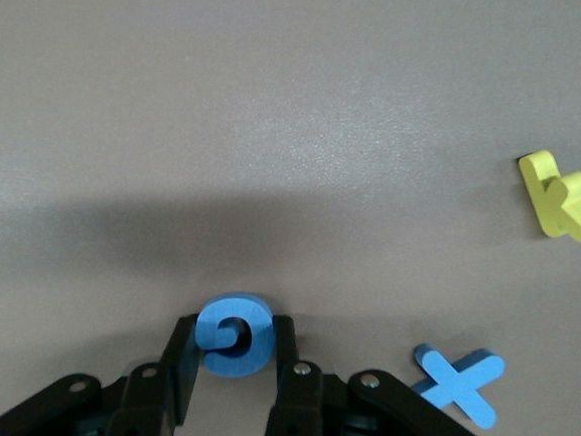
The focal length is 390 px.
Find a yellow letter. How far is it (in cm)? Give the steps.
Pixel: (553, 194)
Endpoints: (549, 152), (549, 236)
Apparent size = 236 - 152 = 84 px
Real size ≈ 3.2 cm
Distance from the camera = focal length × real size / apparent size = 390 × 3.2 / 84 = 14.9 cm
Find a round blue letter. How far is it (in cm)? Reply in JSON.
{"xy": [235, 335], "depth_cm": 14.5}
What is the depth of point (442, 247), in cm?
15.3
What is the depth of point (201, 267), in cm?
15.5
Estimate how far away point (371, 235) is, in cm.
15.3
